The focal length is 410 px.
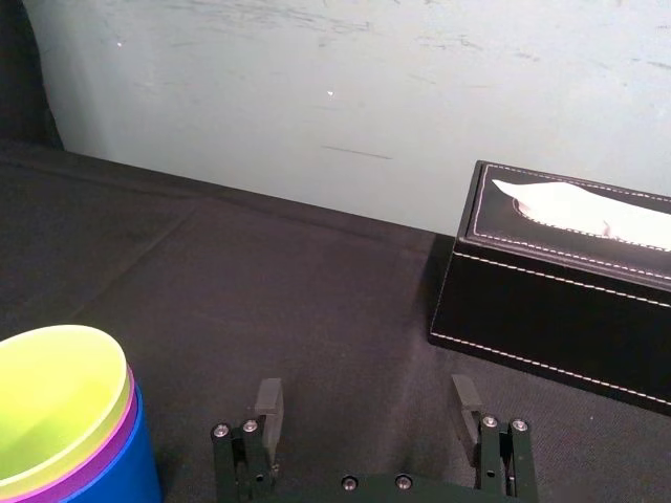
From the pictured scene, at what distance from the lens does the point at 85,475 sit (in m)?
0.137

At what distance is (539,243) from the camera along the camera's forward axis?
248 mm

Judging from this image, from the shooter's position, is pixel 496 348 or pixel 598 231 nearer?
pixel 598 231

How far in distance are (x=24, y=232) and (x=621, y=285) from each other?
0.485 metres

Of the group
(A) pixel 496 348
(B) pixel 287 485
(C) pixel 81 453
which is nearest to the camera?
(C) pixel 81 453

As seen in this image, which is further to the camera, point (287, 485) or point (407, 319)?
point (407, 319)

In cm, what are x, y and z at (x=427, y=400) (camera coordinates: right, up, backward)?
(5.7, -9.3, -26.8)

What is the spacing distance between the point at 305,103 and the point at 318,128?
44mm

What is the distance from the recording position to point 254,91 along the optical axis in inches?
27.05

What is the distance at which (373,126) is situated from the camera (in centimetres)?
64.9

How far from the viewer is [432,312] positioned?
13.10 inches

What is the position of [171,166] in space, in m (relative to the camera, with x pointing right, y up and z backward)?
(-0.347, 0.190, -0.847)

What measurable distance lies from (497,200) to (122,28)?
0.732 m

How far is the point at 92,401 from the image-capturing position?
7.31 inches

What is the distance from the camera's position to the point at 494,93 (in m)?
0.562

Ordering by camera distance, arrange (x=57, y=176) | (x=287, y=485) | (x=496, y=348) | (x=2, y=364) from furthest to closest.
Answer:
(x=57, y=176) → (x=496, y=348) → (x=287, y=485) → (x=2, y=364)

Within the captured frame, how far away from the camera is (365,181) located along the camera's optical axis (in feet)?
2.334

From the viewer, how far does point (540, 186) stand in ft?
0.963

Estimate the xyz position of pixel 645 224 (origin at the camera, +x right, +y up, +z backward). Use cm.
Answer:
(19.1, 2.1, -25.6)

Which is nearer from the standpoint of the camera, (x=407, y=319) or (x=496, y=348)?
(x=496, y=348)

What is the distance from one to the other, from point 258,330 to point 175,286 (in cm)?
8.7

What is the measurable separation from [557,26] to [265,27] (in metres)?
0.401

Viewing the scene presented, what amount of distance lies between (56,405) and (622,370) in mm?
315
